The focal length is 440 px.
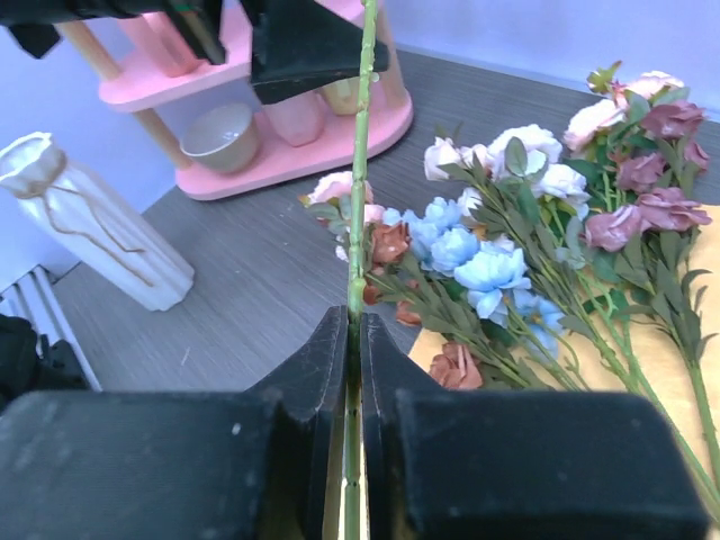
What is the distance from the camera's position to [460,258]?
414 mm

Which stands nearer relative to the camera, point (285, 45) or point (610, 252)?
point (285, 45)

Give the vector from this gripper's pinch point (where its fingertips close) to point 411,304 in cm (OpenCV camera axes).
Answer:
(4.9, 1.5, 26.3)

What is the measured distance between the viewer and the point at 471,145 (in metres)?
0.58

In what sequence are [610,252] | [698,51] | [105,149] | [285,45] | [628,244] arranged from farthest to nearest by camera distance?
1. [105,149]
2. [698,51]
3. [610,252]
4. [628,244]
5. [285,45]

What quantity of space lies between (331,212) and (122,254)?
0.24 m

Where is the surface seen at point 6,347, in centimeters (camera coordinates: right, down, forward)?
(-36.1, 7.9, 44.2)

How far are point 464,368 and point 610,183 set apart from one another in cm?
27.6

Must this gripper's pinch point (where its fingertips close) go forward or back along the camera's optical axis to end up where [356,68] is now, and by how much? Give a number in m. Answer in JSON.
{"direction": "forward", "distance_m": 0.077}

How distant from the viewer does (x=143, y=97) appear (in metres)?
0.53

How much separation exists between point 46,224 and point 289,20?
0.36 metres

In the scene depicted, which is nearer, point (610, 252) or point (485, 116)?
point (610, 252)

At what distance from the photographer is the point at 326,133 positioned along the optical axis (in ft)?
2.13

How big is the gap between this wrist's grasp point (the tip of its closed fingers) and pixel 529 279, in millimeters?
273

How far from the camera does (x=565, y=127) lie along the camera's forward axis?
0.55 metres

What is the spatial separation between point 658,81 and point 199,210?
0.62 metres

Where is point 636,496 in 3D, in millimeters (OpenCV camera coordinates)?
(19, 16, 30)

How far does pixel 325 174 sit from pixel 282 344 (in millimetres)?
267

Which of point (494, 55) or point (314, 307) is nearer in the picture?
point (314, 307)

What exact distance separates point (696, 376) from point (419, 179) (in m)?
0.36

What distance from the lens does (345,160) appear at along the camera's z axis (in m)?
0.62

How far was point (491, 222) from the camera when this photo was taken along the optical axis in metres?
0.45

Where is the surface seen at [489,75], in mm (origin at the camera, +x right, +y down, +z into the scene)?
(193, -291, 660)

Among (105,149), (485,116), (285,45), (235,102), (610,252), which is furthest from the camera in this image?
(105,149)

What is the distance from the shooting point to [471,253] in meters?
0.41

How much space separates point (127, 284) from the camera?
527mm

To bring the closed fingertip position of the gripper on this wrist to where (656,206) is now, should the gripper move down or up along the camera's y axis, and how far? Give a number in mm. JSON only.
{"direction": "up", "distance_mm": 72}
